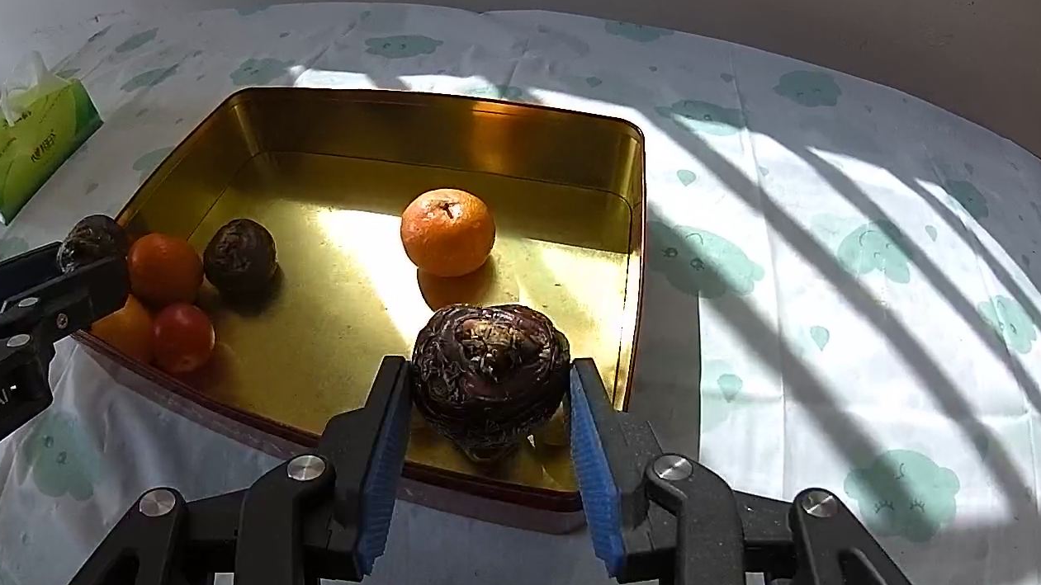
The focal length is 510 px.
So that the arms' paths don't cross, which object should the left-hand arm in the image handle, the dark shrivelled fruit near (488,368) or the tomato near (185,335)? The tomato
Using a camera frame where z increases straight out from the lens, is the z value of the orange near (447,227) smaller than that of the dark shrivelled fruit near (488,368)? No
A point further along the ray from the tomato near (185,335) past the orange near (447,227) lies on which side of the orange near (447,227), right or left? Right
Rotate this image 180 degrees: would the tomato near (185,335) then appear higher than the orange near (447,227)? Yes
